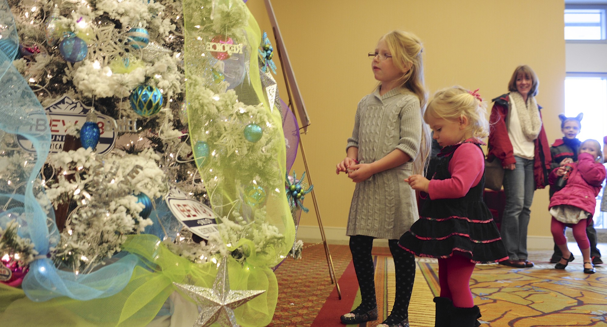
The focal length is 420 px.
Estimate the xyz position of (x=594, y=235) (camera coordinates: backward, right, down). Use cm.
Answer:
(-339, 233, 58)

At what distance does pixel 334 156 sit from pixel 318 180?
32cm

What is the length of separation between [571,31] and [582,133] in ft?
4.97

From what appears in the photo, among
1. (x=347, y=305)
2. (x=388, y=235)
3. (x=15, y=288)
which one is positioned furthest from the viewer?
(x=347, y=305)

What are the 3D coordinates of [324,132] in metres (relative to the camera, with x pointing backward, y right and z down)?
(-4.86, 0.24, -0.35)

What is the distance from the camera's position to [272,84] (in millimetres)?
1426

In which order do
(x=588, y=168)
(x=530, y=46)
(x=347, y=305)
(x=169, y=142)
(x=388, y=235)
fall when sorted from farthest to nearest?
(x=530, y=46) > (x=588, y=168) > (x=347, y=305) > (x=388, y=235) > (x=169, y=142)

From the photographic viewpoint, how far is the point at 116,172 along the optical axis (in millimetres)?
1104

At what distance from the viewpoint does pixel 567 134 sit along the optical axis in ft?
11.8

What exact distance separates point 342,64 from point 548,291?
10.8 ft

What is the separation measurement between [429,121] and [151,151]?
0.90 meters

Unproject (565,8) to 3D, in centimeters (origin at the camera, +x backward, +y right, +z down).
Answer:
(-609, 376, -222)

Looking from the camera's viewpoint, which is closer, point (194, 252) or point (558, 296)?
point (194, 252)

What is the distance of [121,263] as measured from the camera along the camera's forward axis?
1060mm

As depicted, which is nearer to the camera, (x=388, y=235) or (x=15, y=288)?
(x=15, y=288)

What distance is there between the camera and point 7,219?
0.98m

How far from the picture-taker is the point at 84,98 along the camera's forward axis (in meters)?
1.17

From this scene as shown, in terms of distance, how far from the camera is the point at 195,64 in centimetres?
119

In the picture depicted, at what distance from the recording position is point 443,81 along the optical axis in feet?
15.5

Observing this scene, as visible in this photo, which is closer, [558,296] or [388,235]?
[388,235]

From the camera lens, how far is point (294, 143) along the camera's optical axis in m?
1.48

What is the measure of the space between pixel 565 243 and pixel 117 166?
3260mm

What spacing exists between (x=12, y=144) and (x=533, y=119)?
3450 millimetres
